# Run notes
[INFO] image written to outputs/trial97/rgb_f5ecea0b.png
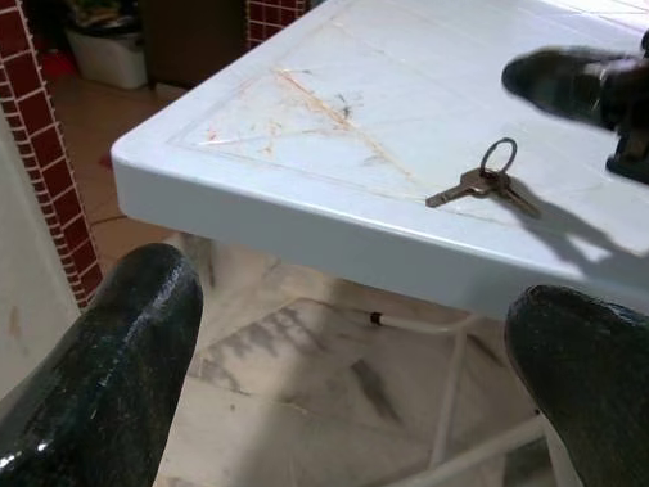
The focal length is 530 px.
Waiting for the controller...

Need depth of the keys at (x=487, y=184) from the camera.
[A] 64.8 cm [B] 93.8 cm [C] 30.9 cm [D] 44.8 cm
[C] 30.9 cm
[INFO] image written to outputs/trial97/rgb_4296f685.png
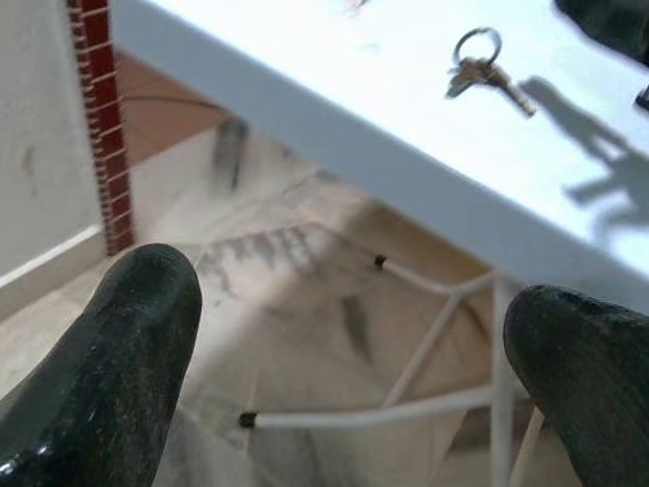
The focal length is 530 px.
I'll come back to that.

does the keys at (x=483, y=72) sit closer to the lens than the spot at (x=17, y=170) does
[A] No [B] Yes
[B] Yes
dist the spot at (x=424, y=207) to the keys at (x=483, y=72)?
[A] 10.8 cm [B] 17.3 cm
[A] 10.8 cm
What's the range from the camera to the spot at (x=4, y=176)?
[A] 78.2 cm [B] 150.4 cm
[A] 78.2 cm
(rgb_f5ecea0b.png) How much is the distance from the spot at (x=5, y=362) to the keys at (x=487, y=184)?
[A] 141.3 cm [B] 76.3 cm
[B] 76.3 cm
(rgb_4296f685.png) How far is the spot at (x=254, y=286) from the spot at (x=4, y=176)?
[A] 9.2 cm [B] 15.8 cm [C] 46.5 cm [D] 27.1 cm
[C] 46.5 cm
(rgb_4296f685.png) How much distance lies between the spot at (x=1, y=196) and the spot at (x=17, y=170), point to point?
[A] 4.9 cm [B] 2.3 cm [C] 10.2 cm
[A] 4.9 cm
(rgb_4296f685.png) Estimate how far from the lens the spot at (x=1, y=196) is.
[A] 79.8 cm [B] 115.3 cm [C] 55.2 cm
[A] 79.8 cm
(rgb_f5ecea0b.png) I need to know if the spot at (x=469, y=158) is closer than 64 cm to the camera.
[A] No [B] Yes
[B] Yes
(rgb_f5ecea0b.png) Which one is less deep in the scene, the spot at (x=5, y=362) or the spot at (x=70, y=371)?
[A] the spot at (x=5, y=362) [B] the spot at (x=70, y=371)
[B] the spot at (x=70, y=371)
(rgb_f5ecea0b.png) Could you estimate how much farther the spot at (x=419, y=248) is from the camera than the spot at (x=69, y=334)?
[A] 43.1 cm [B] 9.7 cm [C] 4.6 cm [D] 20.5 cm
[D] 20.5 cm
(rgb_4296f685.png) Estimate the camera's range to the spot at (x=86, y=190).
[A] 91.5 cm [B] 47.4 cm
[A] 91.5 cm
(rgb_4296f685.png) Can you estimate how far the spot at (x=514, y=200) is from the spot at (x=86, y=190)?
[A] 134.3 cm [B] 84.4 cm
[B] 84.4 cm
